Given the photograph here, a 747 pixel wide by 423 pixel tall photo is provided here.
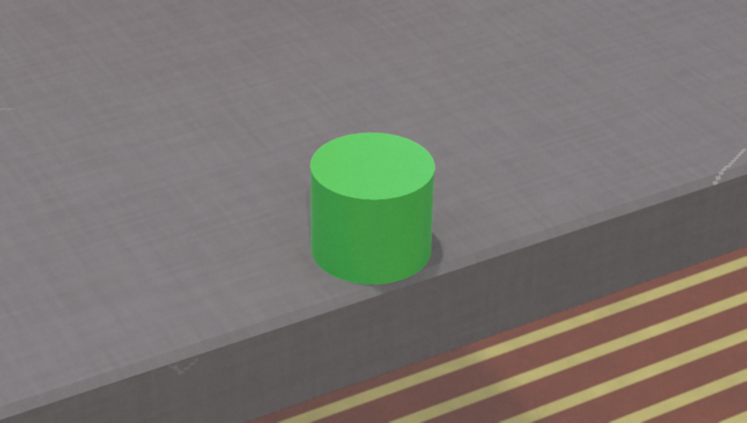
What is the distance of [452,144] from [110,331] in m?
0.122

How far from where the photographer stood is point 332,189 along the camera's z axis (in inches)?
16.37

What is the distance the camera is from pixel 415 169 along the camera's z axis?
424 millimetres

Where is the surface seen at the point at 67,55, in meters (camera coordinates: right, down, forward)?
(-0.094, -0.048, 0.522)

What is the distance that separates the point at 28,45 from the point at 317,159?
0.464 ft

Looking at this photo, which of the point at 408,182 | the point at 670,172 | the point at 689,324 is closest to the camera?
the point at 408,182

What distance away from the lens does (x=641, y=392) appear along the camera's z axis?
1658 millimetres

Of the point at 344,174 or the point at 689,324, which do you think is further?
the point at 689,324

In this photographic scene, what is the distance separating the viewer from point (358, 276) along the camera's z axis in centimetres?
42.6

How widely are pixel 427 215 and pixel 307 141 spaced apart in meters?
0.069

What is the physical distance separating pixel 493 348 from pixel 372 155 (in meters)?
1.297

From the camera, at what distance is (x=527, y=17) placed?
548 mm

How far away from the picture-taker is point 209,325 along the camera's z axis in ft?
1.351

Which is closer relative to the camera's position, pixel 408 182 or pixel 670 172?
pixel 408 182

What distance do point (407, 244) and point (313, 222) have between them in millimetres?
25

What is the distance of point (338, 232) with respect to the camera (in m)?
0.421

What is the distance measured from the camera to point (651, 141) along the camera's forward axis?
0.485 metres

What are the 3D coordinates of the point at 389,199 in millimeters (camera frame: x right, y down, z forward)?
(4, -3, 413)

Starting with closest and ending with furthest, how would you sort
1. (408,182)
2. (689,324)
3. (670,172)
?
(408,182) < (670,172) < (689,324)

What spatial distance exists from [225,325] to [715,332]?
4.543 feet

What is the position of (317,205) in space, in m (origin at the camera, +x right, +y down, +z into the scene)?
(-0.014, -0.001, 0.423)

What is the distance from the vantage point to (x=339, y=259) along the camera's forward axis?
0.425m
